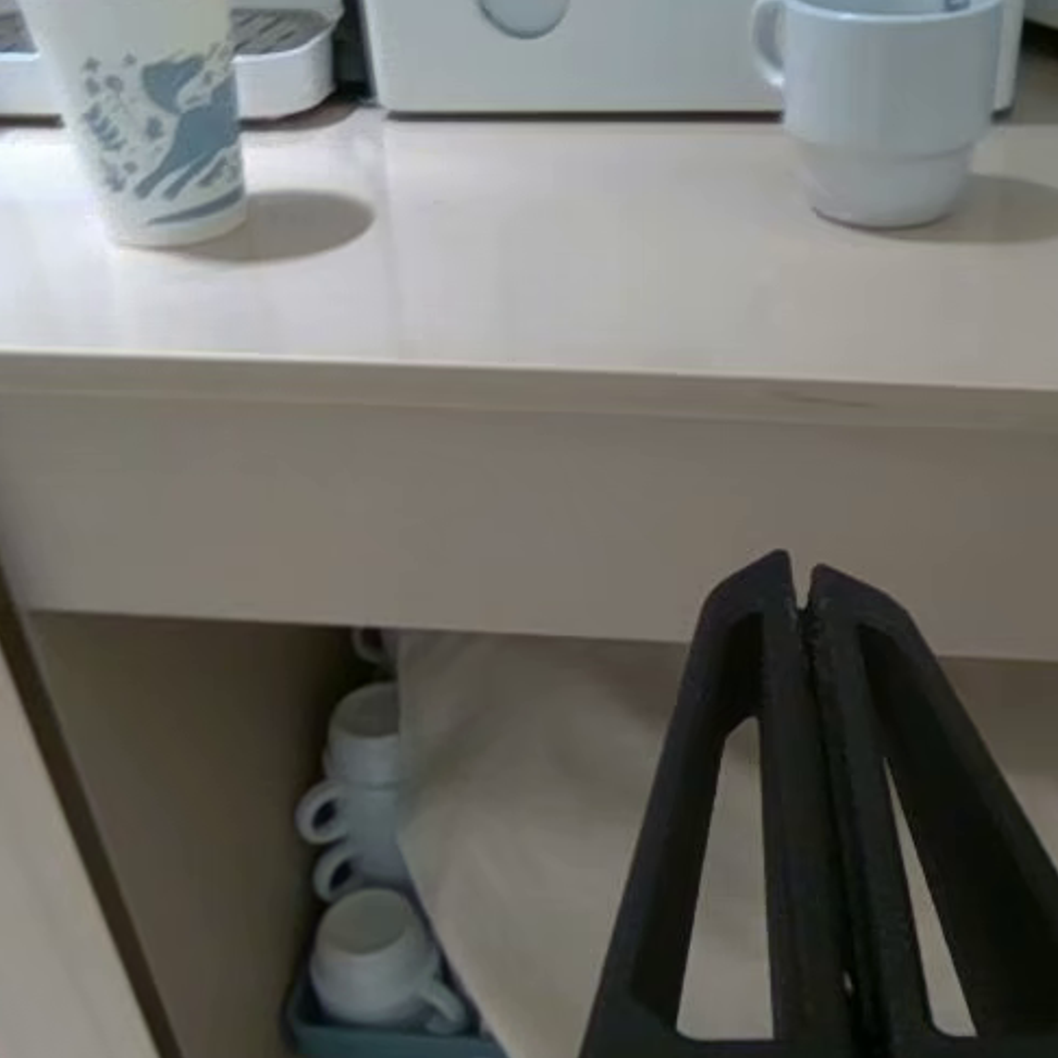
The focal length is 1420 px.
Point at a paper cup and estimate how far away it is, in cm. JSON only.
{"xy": [140, 85], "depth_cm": 47.7}
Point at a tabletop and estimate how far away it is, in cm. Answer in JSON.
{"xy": [678, 286], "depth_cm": 48.2}
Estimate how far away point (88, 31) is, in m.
0.46
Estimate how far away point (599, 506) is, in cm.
46.2
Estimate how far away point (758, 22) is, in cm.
52.7
